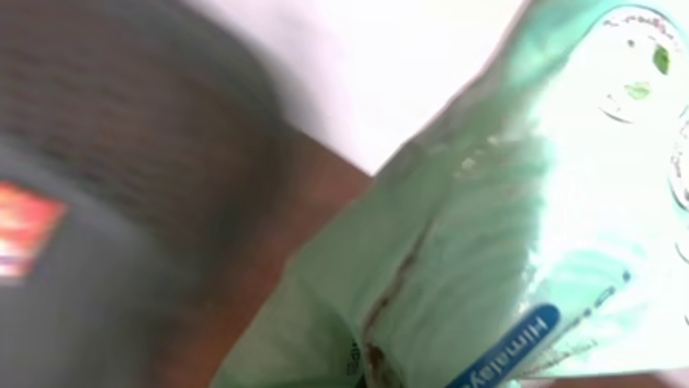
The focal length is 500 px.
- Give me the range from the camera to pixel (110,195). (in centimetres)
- About 48.9 cm.
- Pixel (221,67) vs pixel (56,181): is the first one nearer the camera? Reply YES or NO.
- NO.
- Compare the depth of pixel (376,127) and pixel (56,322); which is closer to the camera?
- Pixel (56,322).
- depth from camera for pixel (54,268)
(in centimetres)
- About 44.4 cm.
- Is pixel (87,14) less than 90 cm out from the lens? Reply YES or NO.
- YES.
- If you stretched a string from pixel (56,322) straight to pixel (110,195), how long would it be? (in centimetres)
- About 12.1 cm.
